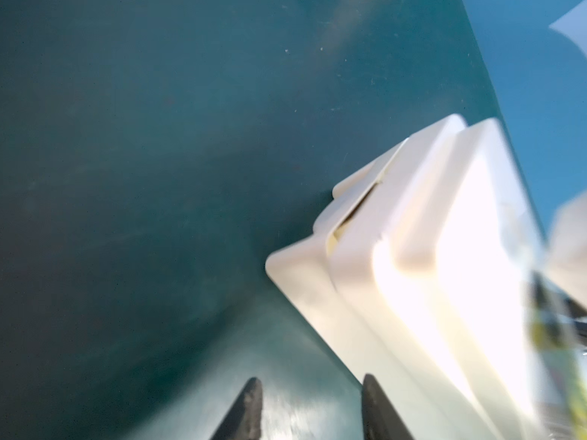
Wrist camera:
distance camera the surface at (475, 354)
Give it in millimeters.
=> 67 mm
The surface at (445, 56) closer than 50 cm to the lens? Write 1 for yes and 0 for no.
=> 1
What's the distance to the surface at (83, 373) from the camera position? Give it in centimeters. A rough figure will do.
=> 10 cm
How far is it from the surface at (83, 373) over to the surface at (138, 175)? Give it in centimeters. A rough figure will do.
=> 8 cm
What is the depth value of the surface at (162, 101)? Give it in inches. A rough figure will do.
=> 5 in
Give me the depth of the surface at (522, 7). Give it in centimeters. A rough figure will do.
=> 34 cm
